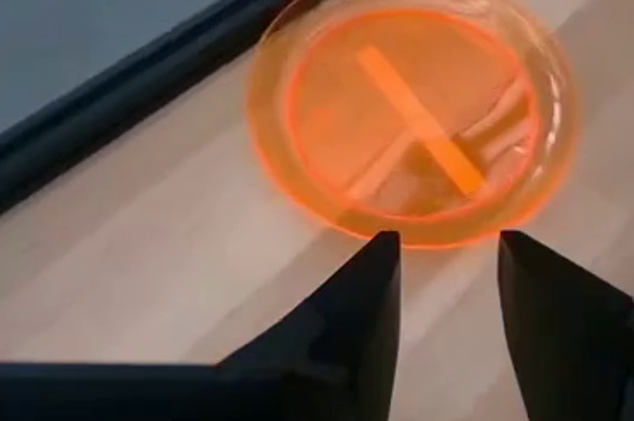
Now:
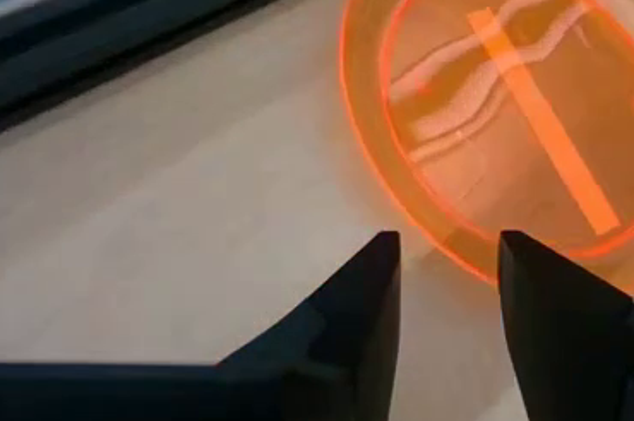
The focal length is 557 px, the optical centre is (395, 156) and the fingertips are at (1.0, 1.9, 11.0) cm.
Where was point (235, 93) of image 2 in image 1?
[177, 145]
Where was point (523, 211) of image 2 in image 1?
[404, 189]
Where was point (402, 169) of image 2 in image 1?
[302, 176]
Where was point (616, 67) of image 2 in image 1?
[482, 68]
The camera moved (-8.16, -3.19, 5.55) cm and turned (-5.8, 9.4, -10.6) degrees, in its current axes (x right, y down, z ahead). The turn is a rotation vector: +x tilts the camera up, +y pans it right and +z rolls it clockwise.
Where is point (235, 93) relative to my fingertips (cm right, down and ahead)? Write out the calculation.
In image 1: (177, 145)
Lens distortion: small
Corrected for the turn = (177, 145) rotated by (5.8, -9.4, 10.6) degrees = (72, 32)
Disparity in x = 72 - 235 = -163 px
Pixels from centre = 72 - 395 = -323 px
Depth = (focal length * move right - pixels from centre * move ahead) / disparity = (557 * (-8.16) - (-323) * 5.55) / (-163) = (-4545.12 - (-1792.65)) / (-163) = -2752.47 / (-163) = 16.9 cm
Right of the camera = (x - centre x) * depth / focal length = (235 - 395) * 16.9 / 557 = -4.9 cm
Down from the camera = (y - centre y) * depth / focal length = (93 - 156) * 16.9 / 557 = -1.9 cm
From the fingertips = (right, down, depth) - fingertips = (-4.9, -1.9, 16.9) - (1.0, 1.9, 11.0) = (-5.9, -3.8, 5.9) cm
Is that point where the fingertips would close? no
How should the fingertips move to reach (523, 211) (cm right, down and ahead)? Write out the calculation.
In image 1: (404, 189)
Lens distortion: small
Corrected for the turn = (404, 189) rotated by (5.8, -9.4, 10.6) degrees = (311, 125)
Disparity in x = 311 - 523 = -212 px
Pixels from centre = 311 - 395 = -84 px
Depth = (focal length * move right - pixels from centre * move ahead) / disparity = (557 * (-8.16) - (-84) * 5.55) / (-212) = (-4545.12 - (-466.2)) / (-212) = -4078.92 / (-212) = 19.2 cm
Right of the camera = (x - centre x) * depth / focal length = (523 - 395) * 19.2 / 557 = 4.4 cm
Down from the camera = (y - centre y) * depth / focal length = (211 - 156) * 19.2 / 557 = 1.9 cm
From the fingertips = (right, down, depth) - fingertips = (4.4, 1.9, 19.2) - (1.0, 1.9, 11.0) = (3.4, 0.0, 8.2) cm
Is that point where the fingertips would close? no
